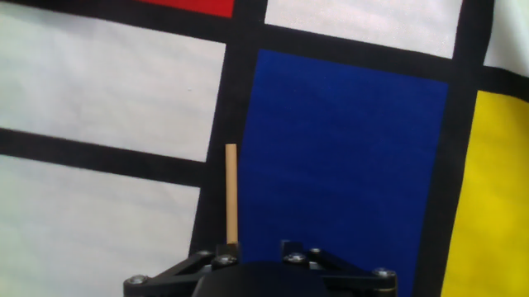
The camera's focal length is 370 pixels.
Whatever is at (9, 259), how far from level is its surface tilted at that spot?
about 0 degrees
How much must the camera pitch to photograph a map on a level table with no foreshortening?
about 3 degrees
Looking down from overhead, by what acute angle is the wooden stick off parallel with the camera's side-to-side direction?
about 90 degrees
